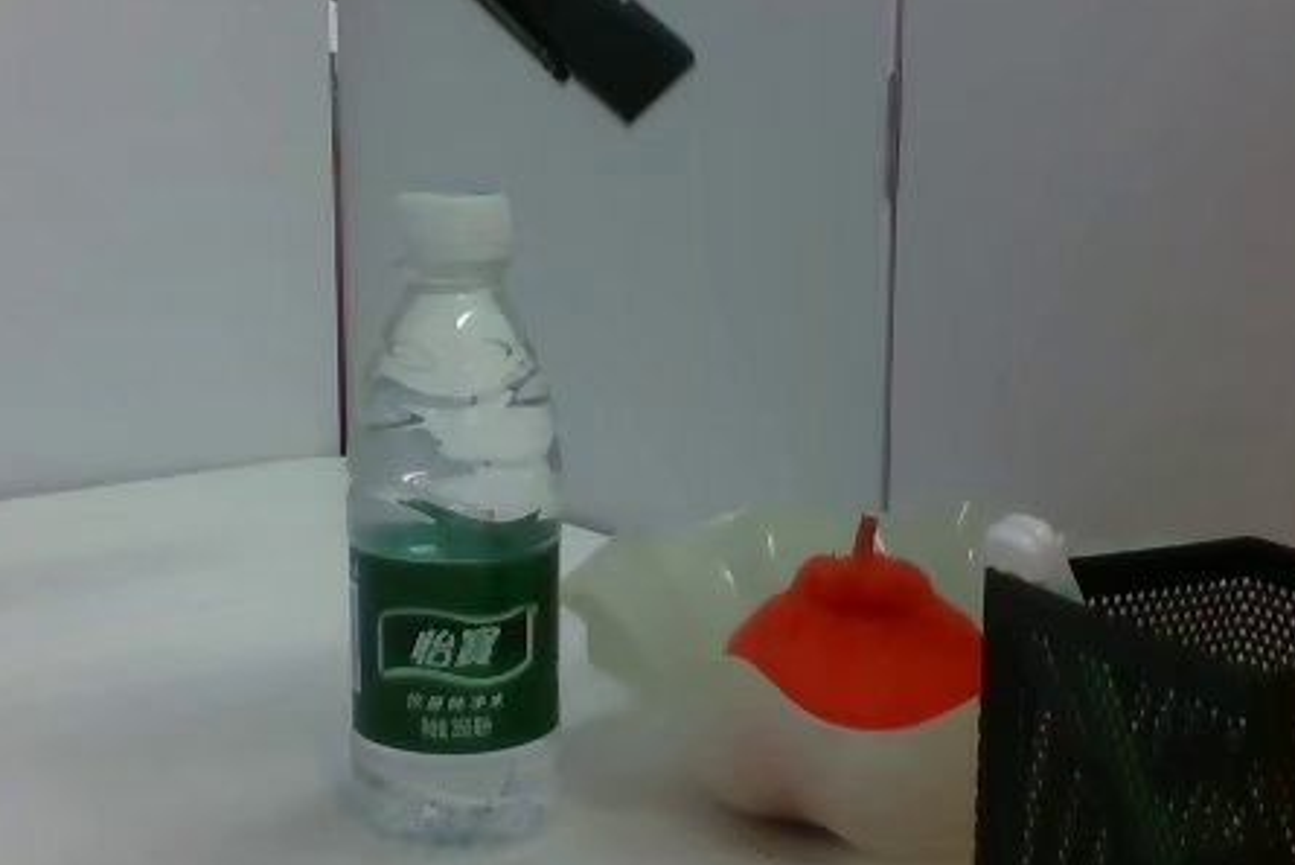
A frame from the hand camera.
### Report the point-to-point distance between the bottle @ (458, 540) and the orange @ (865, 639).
12.0 centimetres

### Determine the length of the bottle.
17.5 centimetres

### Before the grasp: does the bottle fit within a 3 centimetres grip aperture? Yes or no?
no

